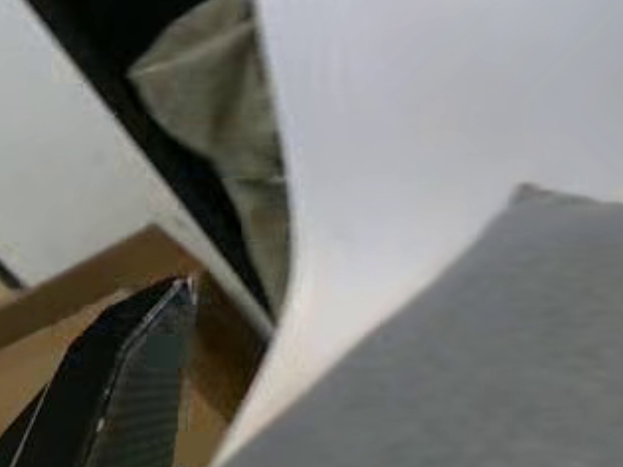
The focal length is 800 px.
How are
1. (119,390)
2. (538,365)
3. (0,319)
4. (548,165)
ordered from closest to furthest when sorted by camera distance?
(119,390) < (538,365) < (548,165) < (0,319)

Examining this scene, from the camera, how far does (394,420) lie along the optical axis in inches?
15.05

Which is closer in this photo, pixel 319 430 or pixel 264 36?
pixel 319 430

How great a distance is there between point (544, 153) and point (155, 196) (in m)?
0.524

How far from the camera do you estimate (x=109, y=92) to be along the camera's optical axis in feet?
2.850

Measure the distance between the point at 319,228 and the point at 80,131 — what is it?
39.2 centimetres

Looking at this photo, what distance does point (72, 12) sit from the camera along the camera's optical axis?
835 millimetres

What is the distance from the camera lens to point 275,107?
614mm

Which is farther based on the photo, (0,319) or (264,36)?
(0,319)

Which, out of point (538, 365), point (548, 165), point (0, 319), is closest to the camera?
point (538, 365)

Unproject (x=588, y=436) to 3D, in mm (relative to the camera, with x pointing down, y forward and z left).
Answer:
(78, 305, -107)

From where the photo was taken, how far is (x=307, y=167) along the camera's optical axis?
606 millimetres

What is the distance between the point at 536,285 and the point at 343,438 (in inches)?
4.95

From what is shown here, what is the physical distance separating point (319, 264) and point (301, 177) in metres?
0.067

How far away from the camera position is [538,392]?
340 mm

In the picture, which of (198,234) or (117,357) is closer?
(117,357)

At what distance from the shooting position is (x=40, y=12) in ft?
2.750

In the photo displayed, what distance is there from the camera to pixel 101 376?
84mm

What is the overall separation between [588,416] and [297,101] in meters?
0.349

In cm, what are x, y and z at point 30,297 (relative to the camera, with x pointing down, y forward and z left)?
(6.6, 85.8, 29.0)

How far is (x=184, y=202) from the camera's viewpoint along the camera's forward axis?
0.935m

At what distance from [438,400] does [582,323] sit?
0.076 metres

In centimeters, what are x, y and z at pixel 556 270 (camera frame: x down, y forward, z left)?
(1.9, 41.4, -12.9)
